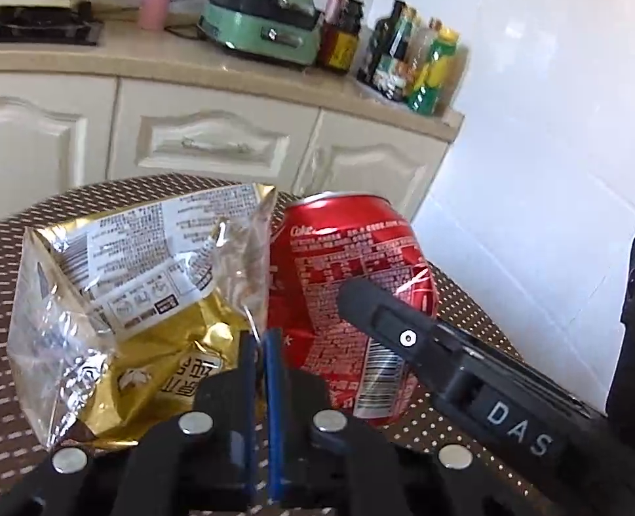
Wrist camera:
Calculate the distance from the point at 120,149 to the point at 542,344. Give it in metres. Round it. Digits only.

0.96

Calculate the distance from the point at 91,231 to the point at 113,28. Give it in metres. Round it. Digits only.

0.89

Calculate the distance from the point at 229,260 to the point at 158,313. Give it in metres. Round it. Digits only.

0.03

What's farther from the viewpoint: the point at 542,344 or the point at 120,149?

point at 542,344

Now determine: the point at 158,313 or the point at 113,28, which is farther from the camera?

point at 113,28

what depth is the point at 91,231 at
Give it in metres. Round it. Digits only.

0.14

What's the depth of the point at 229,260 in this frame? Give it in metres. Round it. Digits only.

0.13

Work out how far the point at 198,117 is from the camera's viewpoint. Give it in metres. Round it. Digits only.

0.68

